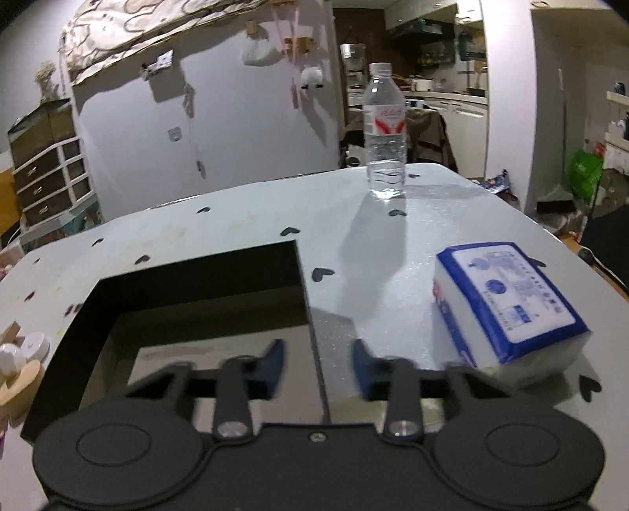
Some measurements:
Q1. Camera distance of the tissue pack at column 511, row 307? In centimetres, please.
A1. 15.9 cm

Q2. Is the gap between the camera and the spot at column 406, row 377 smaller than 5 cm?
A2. no

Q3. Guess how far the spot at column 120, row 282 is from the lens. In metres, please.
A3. 0.223 m

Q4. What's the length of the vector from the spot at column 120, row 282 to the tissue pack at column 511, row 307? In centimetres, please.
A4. 31.4 cm

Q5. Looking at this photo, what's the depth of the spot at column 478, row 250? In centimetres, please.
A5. 21.0 cm

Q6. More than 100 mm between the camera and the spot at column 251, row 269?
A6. yes

